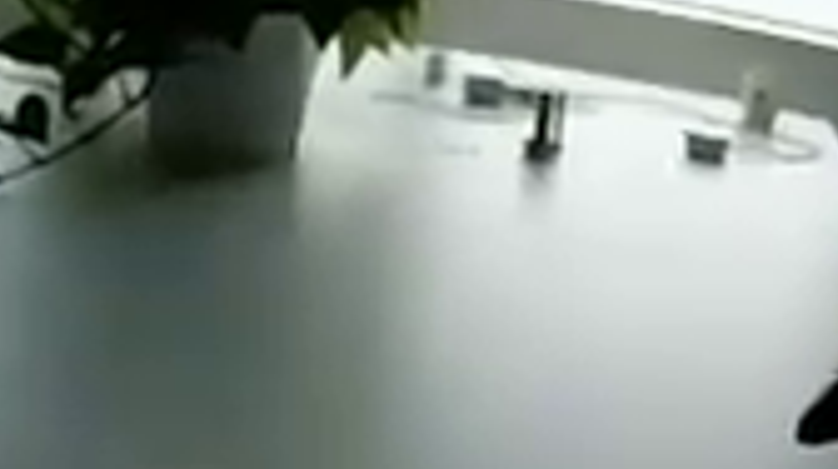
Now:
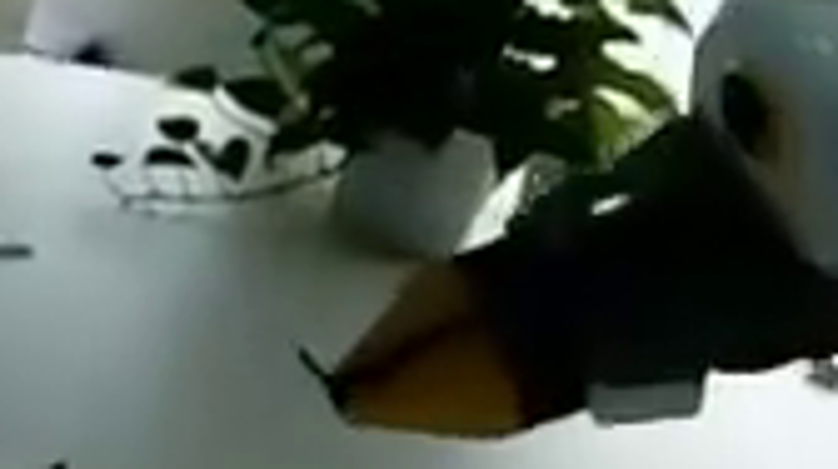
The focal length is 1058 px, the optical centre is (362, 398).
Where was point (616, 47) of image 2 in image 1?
out of view
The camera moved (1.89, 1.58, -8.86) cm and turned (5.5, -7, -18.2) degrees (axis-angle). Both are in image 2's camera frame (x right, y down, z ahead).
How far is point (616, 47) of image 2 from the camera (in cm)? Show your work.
Same point in image 1: out of view, so can't triangulate
Depth by eye: about 89.4 cm
